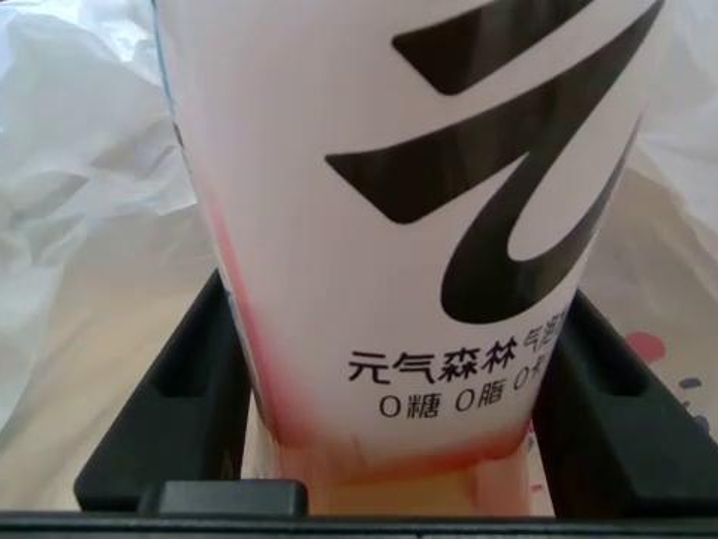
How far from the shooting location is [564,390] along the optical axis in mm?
85

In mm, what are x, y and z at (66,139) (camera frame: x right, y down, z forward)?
(-74, -33, 120)

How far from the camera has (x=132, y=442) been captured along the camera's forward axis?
0.070m

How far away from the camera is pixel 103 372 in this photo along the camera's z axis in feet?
0.546

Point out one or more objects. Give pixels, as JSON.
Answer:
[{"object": "bottle", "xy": [425, 225]}]

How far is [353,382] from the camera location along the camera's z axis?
0.070m

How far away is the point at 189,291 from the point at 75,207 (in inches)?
2.81

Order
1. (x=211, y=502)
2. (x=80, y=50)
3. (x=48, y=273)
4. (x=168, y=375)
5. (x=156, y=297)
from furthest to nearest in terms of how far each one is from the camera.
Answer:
(x=156, y=297)
(x=48, y=273)
(x=80, y=50)
(x=168, y=375)
(x=211, y=502)

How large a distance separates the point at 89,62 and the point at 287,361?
94mm

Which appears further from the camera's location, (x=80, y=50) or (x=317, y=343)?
(x=80, y=50)

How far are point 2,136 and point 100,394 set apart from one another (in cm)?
9.4

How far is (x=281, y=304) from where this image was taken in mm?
64

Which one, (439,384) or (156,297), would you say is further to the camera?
(156,297)

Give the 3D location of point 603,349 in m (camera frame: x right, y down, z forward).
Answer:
(0.044, 0.015, 0.089)

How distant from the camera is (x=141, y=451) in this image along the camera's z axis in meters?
0.068

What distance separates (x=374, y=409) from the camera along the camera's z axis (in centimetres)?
7.3

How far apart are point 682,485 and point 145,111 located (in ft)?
0.455

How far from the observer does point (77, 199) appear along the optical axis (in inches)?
5.19
